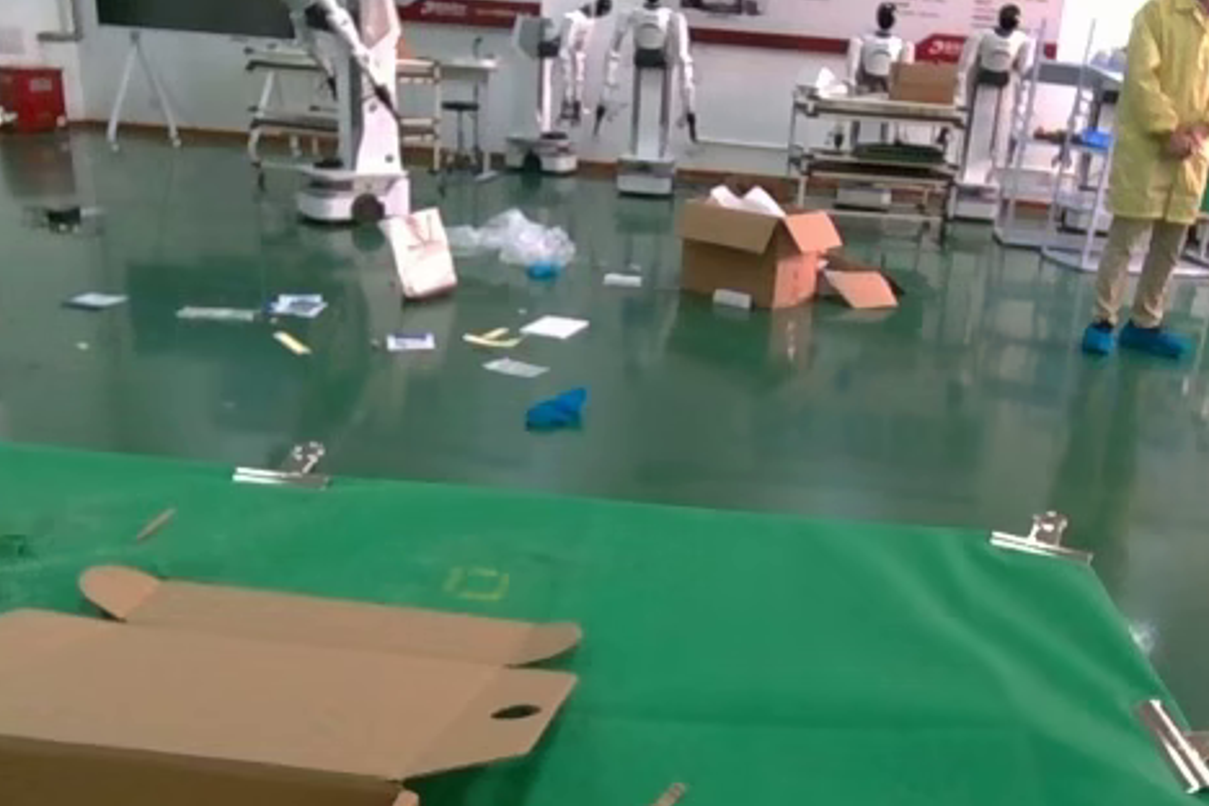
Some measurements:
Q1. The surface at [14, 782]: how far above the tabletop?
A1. 4 cm

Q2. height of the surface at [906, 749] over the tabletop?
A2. 0 cm

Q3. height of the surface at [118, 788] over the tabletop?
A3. 4 cm

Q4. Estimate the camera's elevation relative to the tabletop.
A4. 35 cm

